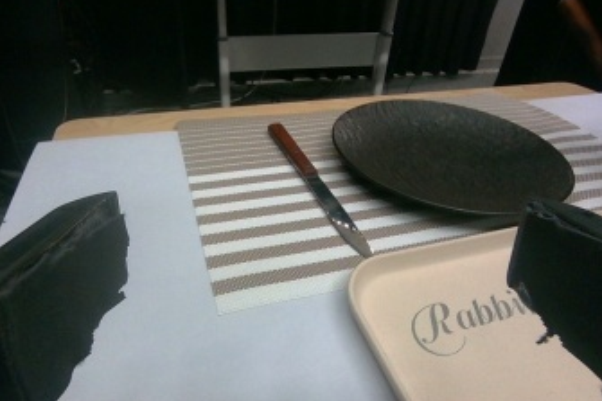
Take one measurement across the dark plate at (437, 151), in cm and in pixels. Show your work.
True size: about 20.3 cm
Opposite edges: (333, 129), (572, 185)
Size in the image = sqrt((572 - 333)^2 + (185 - 129)^2) = 245 px
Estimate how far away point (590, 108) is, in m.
0.511
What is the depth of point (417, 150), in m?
0.378
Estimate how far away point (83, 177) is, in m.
0.335
